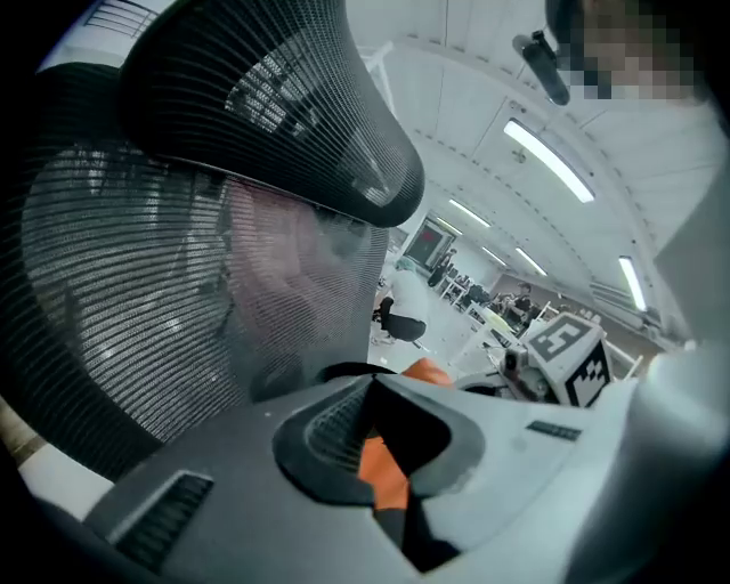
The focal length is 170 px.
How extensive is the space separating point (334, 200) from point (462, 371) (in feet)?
8.664

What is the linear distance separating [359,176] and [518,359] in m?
0.278

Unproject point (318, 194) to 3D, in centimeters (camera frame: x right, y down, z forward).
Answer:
(-5.6, -10.9, 17.9)

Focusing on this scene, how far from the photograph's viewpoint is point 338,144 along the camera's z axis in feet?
0.491

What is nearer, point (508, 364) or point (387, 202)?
point (508, 364)

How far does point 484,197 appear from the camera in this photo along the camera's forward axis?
3195mm

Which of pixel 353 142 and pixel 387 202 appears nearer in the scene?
pixel 353 142

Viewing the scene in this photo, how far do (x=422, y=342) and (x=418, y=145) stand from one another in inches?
138.37

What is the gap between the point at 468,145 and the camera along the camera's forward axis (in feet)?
6.860

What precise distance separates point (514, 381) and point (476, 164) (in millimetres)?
3781

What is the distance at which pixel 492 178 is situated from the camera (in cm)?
242.9

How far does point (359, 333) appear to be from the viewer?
0.404 m

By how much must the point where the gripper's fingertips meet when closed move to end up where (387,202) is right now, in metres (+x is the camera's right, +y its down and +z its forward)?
(0.024, -0.193, 0.149)

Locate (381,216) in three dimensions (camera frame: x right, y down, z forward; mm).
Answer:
(24, -124, 279)

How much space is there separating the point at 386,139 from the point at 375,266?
0.838 feet

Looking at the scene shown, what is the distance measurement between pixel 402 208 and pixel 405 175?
0.056 meters

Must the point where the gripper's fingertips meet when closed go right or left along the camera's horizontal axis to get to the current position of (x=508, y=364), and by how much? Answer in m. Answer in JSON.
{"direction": "right", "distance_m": 0.138}

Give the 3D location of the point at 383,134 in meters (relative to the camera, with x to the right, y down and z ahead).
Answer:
(0.022, -0.211, 0.187)

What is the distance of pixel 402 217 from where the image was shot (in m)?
0.296

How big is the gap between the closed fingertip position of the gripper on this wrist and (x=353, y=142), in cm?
23.0

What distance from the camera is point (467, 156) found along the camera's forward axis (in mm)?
2394

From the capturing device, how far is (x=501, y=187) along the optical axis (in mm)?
2430

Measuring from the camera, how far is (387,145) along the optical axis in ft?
0.654
